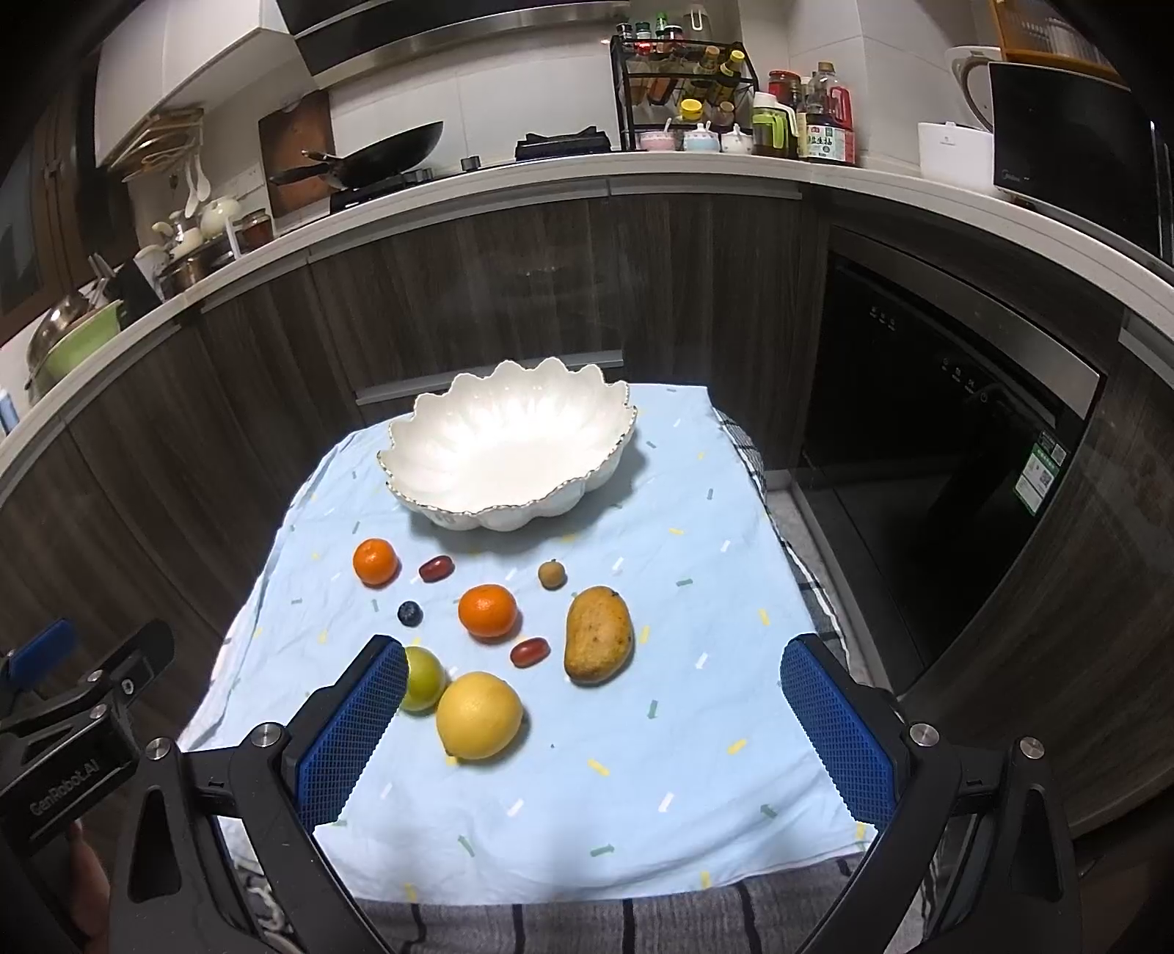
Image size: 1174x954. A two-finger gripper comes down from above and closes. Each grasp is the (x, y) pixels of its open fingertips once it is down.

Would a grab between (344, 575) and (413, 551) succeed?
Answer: Yes

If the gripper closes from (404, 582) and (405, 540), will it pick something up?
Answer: No

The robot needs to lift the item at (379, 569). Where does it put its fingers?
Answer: [[345, 568], [412, 568]]

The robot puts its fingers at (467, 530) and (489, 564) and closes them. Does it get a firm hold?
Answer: No

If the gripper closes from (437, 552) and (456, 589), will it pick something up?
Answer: Yes

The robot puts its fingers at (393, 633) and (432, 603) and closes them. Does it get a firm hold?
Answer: Yes

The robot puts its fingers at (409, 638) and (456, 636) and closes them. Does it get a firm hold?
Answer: No

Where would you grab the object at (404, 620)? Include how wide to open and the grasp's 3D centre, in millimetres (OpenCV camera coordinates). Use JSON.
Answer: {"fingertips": [[394, 618], [432, 619]], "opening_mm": 41, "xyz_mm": [-159, 99, 369]}

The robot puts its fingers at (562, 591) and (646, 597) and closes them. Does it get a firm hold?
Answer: No

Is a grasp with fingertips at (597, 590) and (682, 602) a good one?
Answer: No

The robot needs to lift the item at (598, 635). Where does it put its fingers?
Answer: [[555, 640], [646, 641]]

